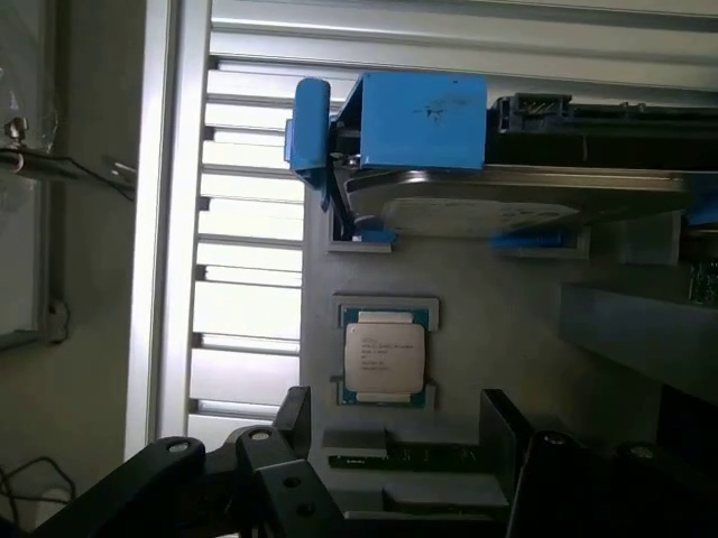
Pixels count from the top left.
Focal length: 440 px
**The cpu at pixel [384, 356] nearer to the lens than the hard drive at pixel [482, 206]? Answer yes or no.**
no

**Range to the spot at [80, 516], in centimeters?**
7.2 centimeters

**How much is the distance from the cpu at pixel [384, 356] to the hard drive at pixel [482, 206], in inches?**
4.8 inches

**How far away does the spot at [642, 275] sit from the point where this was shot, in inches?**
9.5 inches

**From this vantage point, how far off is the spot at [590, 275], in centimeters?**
24.4 centimeters

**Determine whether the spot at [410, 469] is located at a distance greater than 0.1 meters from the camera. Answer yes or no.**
yes

